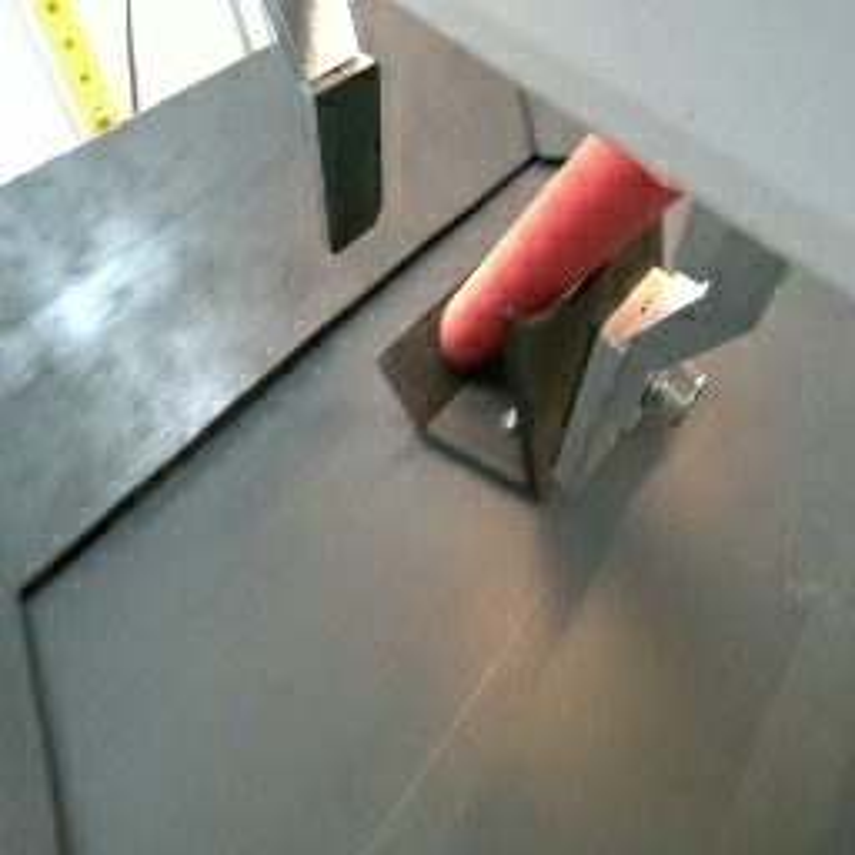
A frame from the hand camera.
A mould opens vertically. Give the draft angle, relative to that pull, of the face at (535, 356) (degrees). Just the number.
0

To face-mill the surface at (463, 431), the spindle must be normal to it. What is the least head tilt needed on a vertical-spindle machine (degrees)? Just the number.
1

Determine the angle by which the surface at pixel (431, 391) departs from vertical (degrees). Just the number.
39

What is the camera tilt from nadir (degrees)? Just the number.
56

